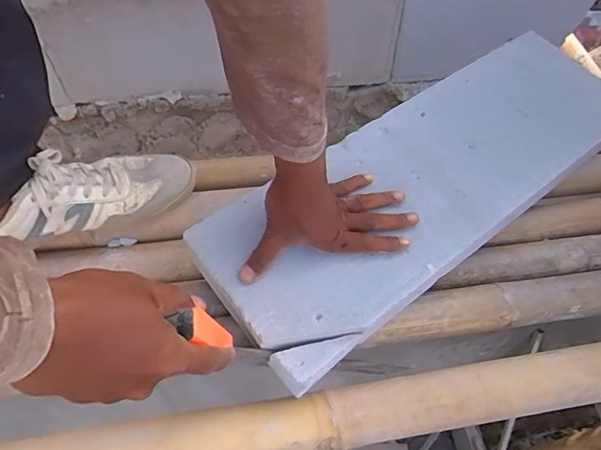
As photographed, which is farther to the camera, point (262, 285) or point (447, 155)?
point (447, 155)

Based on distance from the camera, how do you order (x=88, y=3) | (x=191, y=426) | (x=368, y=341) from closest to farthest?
(x=191, y=426) < (x=368, y=341) < (x=88, y=3)

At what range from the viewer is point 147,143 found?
3.031 feet

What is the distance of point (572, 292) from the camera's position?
21.40 inches

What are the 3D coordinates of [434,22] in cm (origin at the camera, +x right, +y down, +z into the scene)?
(30.7, -46.3, 102.6)

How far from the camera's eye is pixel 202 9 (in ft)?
2.330

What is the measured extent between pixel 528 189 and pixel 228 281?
0.360 m

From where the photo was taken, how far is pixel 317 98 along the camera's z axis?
14.07 inches

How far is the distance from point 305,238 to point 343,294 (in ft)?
0.239

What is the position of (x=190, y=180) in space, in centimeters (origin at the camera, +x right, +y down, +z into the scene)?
(-13.8, -5.7, 58.5)

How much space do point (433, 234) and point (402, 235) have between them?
0.040 m

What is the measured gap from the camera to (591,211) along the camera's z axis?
629mm

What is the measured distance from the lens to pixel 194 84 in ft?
2.736

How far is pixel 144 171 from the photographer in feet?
1.847

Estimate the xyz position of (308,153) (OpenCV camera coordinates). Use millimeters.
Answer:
(7, -61, 388)

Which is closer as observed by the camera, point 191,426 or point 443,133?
point 191,426

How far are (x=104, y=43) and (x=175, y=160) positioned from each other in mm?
315

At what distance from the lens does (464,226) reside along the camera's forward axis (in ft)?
1.663

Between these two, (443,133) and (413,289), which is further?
(443,133)

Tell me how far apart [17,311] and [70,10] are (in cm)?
64.3

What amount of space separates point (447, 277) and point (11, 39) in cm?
52.9

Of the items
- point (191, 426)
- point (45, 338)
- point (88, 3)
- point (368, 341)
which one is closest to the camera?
point (45, 338)

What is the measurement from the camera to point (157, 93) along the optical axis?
0.846 metres
